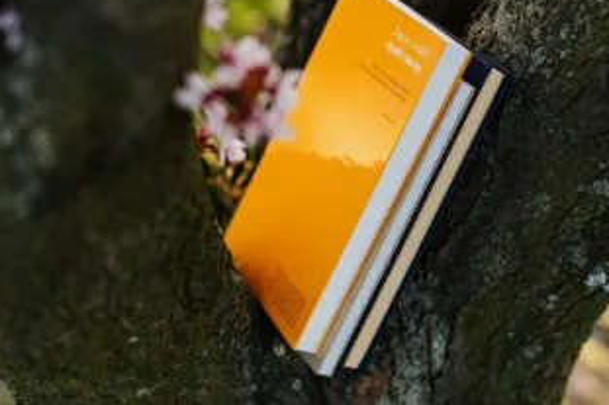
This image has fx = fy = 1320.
Measured end to end, the hardcover book at (355, 175) is approximately one hundred ninety-five millimetres.
